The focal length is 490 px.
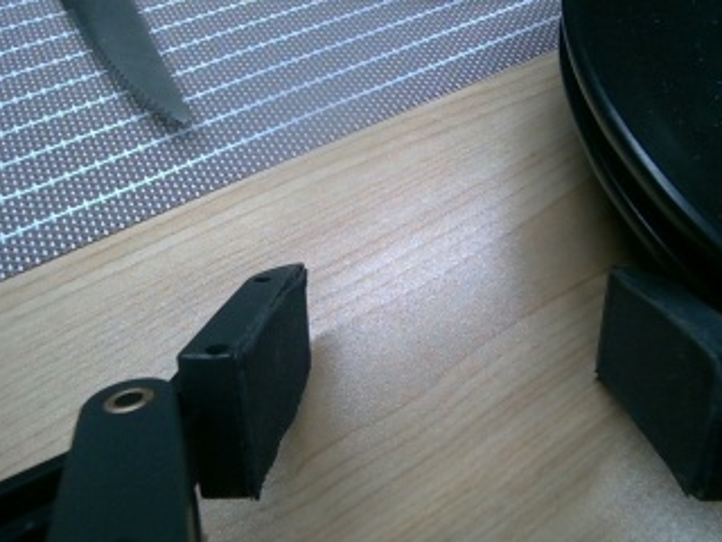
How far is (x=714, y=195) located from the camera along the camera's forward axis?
3.77 inches

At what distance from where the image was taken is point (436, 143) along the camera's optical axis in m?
0.138

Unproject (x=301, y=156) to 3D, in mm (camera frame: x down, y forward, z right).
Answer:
(-31, 138, -16)

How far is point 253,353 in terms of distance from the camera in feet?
0.231

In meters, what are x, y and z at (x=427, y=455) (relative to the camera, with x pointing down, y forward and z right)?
(0.036, 0.096, 0.013)

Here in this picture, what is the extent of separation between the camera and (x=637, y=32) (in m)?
0.117

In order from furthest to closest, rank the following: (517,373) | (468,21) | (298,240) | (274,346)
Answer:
(468,21)
(298,240)
(517,373)
(274,346)

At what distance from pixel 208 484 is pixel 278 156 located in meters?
0.091

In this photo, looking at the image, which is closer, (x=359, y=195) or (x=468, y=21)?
(x=359, y=195)

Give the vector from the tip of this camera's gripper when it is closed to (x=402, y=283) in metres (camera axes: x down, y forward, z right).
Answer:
(-0.005, 0.004, -0.011)

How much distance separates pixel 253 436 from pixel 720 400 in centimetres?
6.2

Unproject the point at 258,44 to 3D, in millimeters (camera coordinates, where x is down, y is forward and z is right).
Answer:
(-74, 163, -33)

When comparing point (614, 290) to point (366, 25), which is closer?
point (614, 290)

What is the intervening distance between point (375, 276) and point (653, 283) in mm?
60

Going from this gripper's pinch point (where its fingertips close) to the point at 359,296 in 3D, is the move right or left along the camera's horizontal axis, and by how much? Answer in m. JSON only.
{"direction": "left", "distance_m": 0.021}

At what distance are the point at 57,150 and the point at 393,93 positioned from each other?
9.6 centimetres

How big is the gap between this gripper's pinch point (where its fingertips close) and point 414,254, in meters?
0.016

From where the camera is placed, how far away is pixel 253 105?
0.489 feet

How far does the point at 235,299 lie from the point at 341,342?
0.108 ft

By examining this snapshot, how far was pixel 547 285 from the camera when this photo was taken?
11.3 centimetres

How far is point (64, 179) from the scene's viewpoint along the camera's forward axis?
0.138 m

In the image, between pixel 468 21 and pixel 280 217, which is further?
pixel 468 21

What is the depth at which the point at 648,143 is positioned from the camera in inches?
3.33

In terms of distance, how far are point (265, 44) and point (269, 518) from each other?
0.459 feet

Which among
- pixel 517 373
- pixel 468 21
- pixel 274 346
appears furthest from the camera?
pixel 468 21

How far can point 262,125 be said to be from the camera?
145mm

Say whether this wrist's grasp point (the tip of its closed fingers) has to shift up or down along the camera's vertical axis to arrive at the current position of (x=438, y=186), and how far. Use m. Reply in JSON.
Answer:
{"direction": "up", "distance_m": 0.030}
